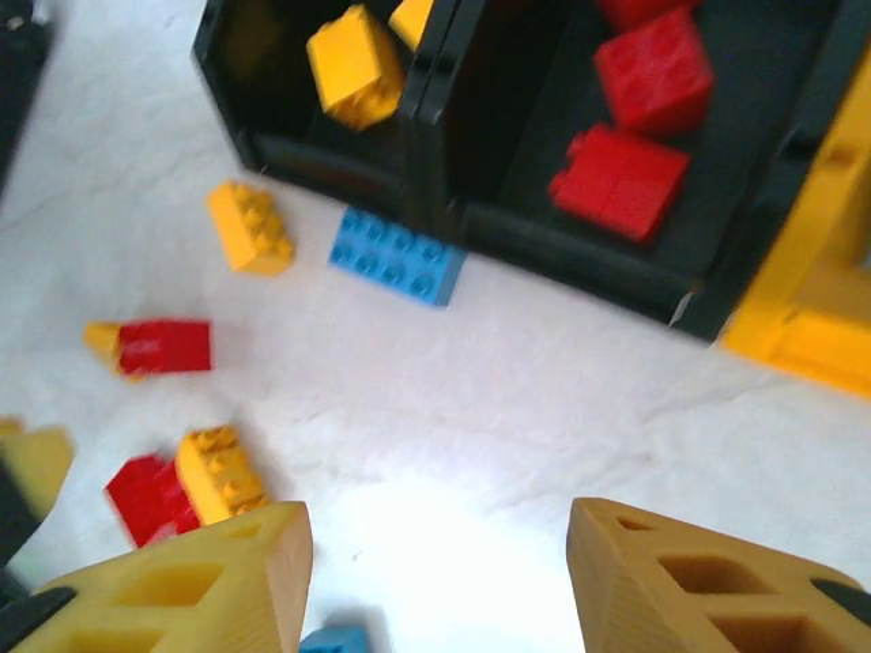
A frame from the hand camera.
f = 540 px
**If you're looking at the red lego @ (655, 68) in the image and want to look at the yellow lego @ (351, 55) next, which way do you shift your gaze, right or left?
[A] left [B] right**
[A]

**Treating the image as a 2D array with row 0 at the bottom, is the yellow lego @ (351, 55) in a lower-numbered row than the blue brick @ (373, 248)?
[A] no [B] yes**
[A]

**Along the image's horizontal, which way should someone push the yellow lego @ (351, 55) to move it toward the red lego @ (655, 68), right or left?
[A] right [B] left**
[A]

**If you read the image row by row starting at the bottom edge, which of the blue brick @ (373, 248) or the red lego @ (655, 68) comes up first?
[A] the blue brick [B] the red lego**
[A]

